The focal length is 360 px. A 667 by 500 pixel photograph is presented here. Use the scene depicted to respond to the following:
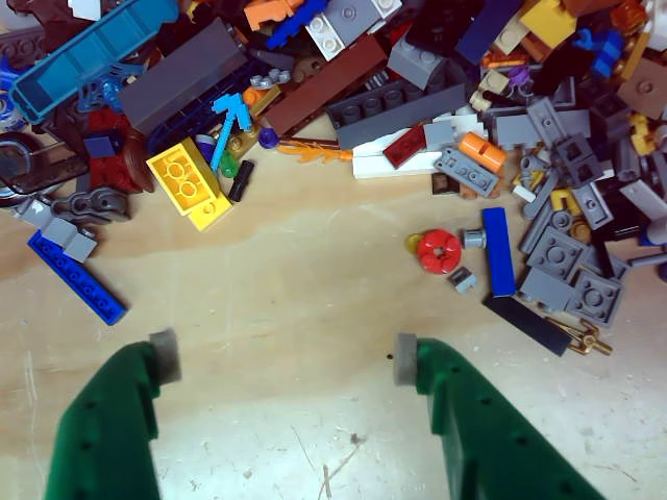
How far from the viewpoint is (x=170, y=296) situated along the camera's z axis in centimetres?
16.9

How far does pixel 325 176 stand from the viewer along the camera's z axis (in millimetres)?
165

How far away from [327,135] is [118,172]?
0.302 ft

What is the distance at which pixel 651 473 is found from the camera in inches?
5.55

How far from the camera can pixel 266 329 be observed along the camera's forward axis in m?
0.164

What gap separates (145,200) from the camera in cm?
17.3

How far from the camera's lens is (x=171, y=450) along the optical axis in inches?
6.45

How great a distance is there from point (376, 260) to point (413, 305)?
0.082 feet

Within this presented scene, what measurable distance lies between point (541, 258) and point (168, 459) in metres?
0.184

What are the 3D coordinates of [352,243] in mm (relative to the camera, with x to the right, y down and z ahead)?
(10, -5, 162)

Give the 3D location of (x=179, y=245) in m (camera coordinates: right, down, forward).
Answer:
(-0.071, -0.005, 0.171)

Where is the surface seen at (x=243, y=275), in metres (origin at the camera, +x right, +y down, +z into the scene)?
(-0.041, 0.009, 0.167)

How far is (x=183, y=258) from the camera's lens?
170mm

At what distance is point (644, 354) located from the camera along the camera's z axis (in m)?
0.145

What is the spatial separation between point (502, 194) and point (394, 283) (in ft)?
0.196

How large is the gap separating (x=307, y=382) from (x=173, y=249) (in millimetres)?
88

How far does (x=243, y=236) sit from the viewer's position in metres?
0.168

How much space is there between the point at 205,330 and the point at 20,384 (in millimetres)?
97
